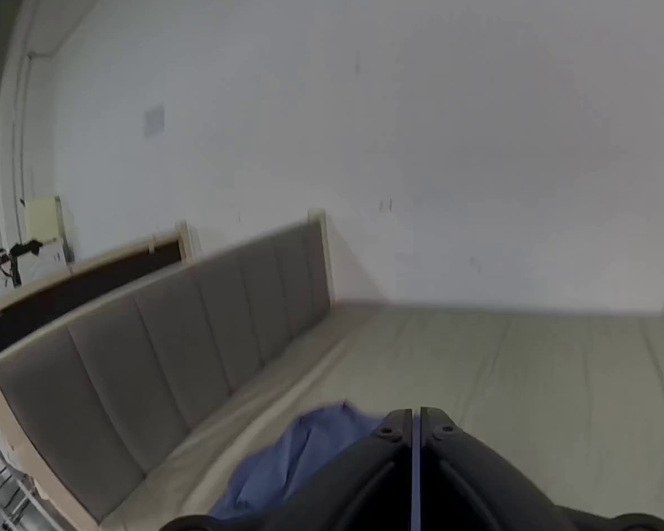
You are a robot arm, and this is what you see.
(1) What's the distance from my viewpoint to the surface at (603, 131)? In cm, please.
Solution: It's 71.5 centimetres away.
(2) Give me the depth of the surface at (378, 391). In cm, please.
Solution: 70.6 centimetres or so.
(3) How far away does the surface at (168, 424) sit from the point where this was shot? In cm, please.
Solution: Roughly 58.1 centimetres.
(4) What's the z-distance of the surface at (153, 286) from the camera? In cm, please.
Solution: 60.1 centimetres, roughly.
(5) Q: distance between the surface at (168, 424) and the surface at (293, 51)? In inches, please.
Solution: I get 52.8 inches.
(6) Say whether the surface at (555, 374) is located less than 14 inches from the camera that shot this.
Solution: No.
